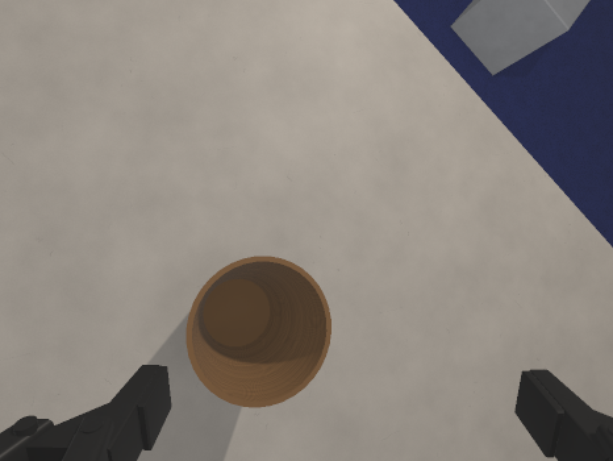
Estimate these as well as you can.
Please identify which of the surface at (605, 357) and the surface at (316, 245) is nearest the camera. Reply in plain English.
The surface at (316, 245), I think.

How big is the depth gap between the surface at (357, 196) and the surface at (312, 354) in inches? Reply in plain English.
I'd say 4.4 inches.

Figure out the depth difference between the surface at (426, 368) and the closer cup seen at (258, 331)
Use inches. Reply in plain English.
Estimated 1.9 inches.

